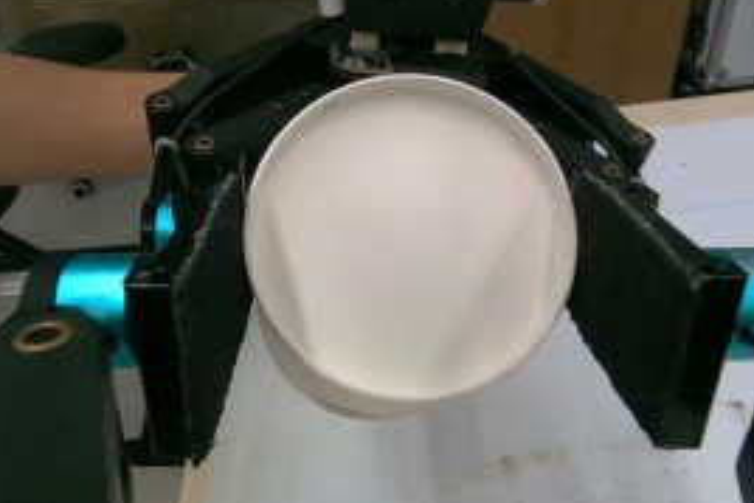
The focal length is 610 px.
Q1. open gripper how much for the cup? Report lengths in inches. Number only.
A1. 2.1

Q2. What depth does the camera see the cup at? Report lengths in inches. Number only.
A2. 4.0

